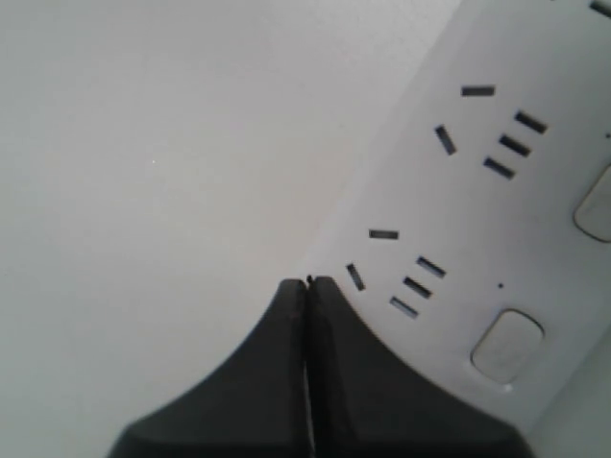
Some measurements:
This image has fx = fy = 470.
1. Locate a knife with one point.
no knife in this image
